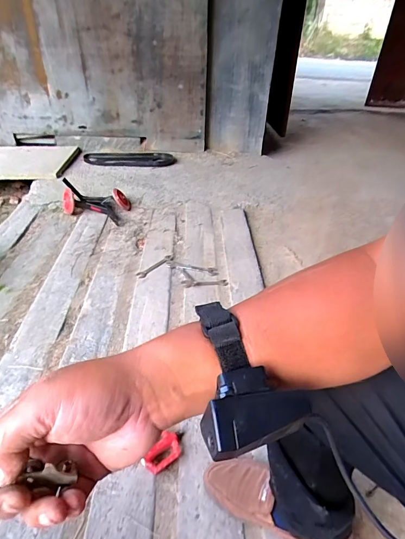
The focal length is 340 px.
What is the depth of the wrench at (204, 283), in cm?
111.9
